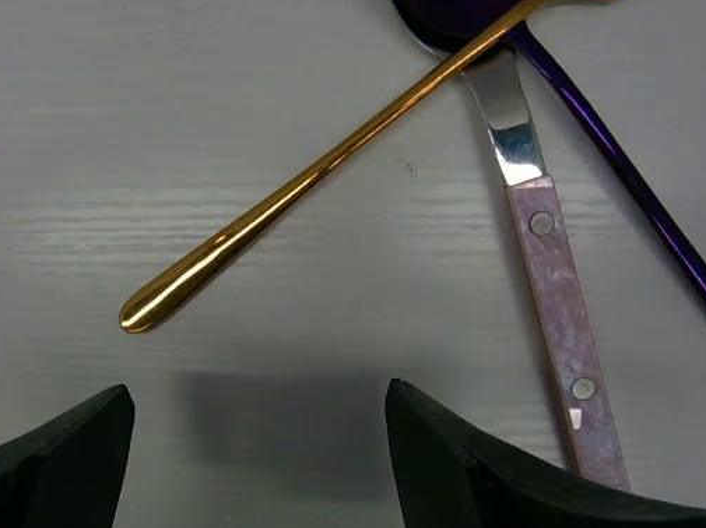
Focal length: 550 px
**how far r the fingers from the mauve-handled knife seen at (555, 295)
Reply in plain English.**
Distance from the fingertips to the mauve-handled knife seen at (555, 295): 8.7 centimetres.

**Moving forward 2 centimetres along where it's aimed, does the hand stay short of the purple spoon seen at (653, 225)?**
Yep

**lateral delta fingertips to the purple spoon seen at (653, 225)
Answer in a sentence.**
The arm's lateral step to align the jaws with the purple spoon seen at (653, 225) is 10.7 centimetres right.

